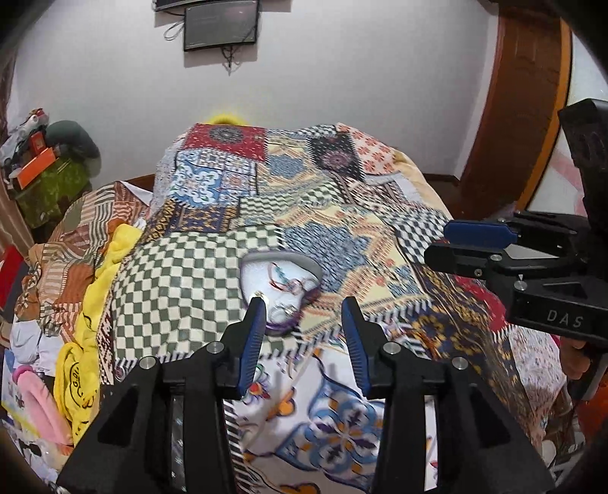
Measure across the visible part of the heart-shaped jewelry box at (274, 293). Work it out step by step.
True span ≈ 8.9 cm
Opposite edges: (241, 293), (319, 293)
Apparent span = 319 - 241 = 78 px
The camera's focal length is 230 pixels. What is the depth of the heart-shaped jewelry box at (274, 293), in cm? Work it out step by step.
Depth = focal length · true span / apparent span = 230 · 8.9 / 78 = 26.2 cm
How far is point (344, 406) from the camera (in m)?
0.16
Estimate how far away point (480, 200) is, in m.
1.57
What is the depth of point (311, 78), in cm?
113.0
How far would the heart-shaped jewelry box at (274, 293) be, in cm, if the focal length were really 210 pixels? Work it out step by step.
Depth = focal length · true span / apparent span = 210 · 8.9 / 78 = 24.0 cm
